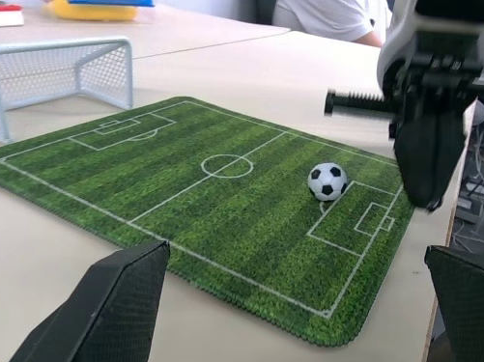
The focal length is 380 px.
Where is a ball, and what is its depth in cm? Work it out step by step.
Pixel: (328, 180)
Opposite edges: (316, 166), (339, 197)
Size in the image = sqrt((339 - 316)^2 + (197 - 166)^2) = 39 px
Real size: about 2.3 cm
Depth = focal length * real size / size in the image = 380 * 2.3 / 39 = 22.4 cm
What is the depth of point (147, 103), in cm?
34.5
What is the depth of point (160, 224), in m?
0.189
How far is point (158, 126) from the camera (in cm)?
29.6
